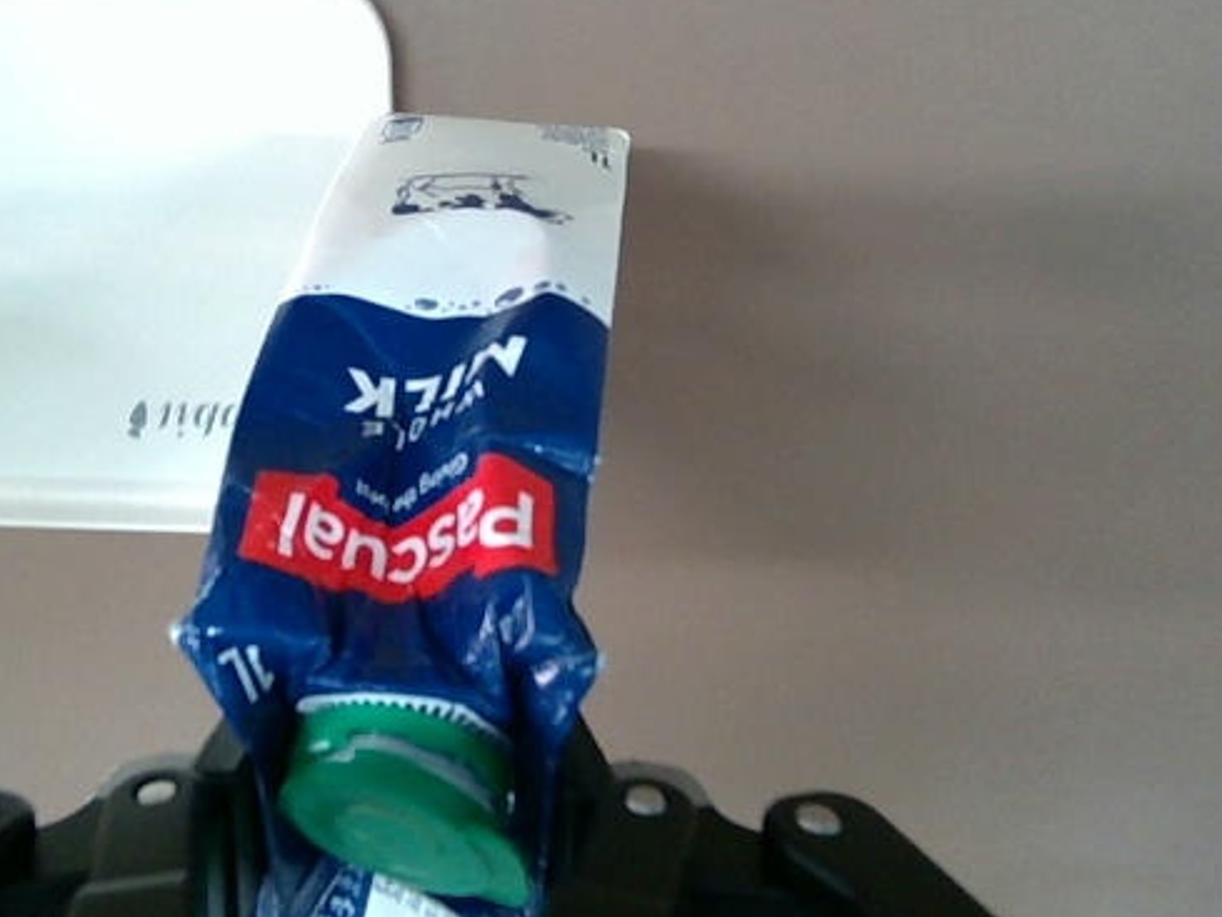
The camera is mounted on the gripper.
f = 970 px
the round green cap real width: 1 inch
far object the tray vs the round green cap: the tray
